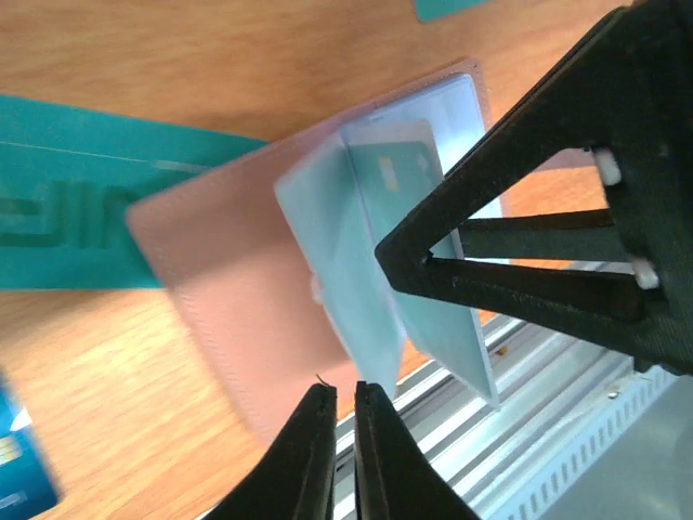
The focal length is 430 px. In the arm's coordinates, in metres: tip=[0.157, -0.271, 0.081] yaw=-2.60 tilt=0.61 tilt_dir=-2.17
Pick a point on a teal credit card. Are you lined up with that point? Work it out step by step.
Teal credit card: at (76, 165)
Going straight down, the gripper lands at: (240, 310)
Offset right in the image ≈ -0.047 m
Offset up in the image ≈ 0.053 m
Image right, in the arm's axes = (cos(yaw), sin(yaw)) = (cos(-2.60), sin(-2.60)) = (-0.857, -0.516)
Image up, in the arm's axes = (-sin(yaw), cos(yaw)) = (0.516, -0.857)
Move = offset right × image right + offset up × image up = -0.047 × (-0.857, -0.516) + 0.053 × (0.516, -0.857) = (0.068, -0.021) m
New position = tip + move = (0.157, -0.271) + (0.068, -0.021) = (0.225, -0.292) m
Length of the move = √(0.068² + (-0.021)²) = 0.071 m
Lined up (within 0.02 m)? 0.071 ≥ 0.02, so no
